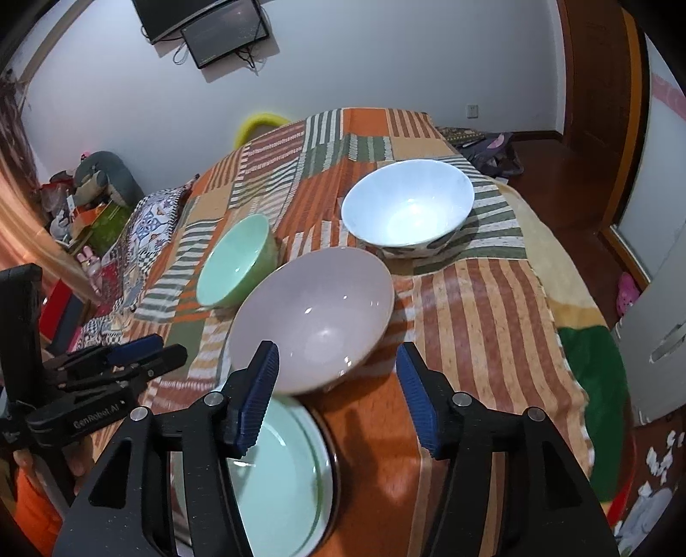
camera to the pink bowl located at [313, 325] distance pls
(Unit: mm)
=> 264 millimeters
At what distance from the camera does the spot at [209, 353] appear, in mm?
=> 307 millimeters
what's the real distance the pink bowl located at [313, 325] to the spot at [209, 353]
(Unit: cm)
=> 15.6 centimeters
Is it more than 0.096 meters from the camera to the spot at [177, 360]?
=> yes
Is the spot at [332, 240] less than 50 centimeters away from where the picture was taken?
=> yes
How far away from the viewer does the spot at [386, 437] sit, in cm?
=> 16.5 centimeters
